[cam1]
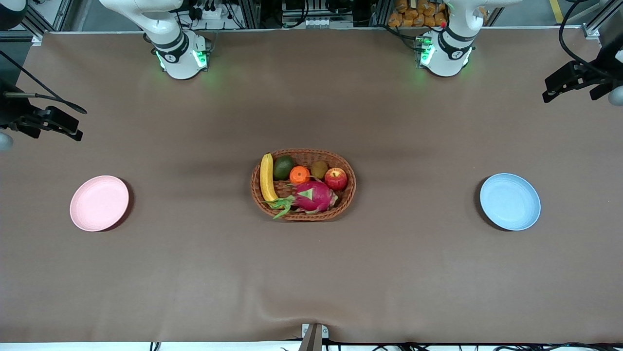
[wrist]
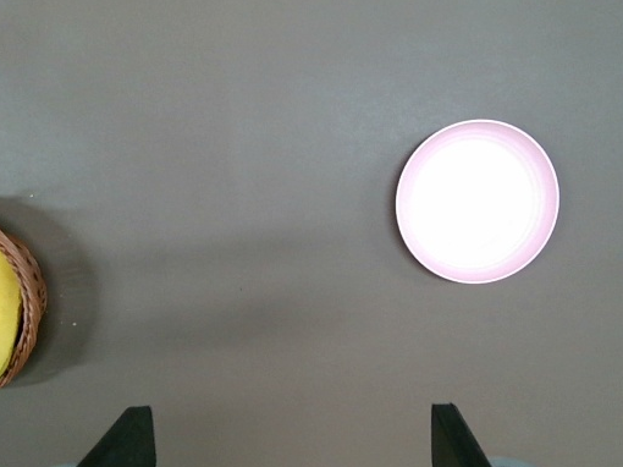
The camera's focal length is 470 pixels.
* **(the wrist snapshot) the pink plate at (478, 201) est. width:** 202 mm.
